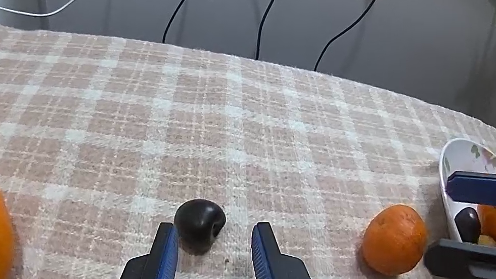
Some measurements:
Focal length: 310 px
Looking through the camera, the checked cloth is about 19 centimeters away.
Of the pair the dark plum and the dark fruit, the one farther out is the dark fruit.
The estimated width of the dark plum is 2 centimeters.
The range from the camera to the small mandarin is 13 centimeters.
